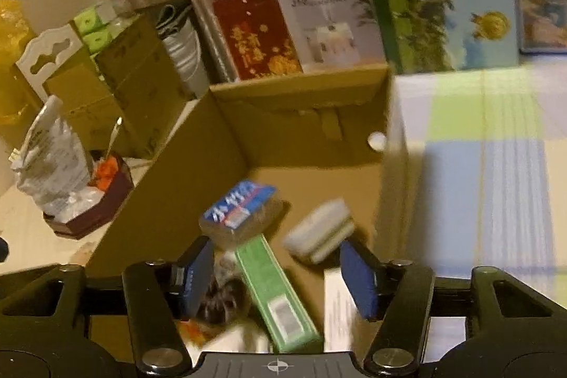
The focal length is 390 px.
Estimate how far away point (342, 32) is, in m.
0.548
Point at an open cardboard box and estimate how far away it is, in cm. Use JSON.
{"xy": [173, 176], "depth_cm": 38.4}
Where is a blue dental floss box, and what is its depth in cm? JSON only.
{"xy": [241, 210], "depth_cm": 39.8}
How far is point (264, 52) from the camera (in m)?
0.619
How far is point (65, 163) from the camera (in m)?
1.065
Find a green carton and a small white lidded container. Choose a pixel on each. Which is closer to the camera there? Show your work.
Green carton: at (278, 297), depth ≈ 29.0 cm
Small white lidded container: at (320, 232), depth ≈ 33.7 cm
Comparison: 29.0 < 33.7
Closer to the camera: green carton
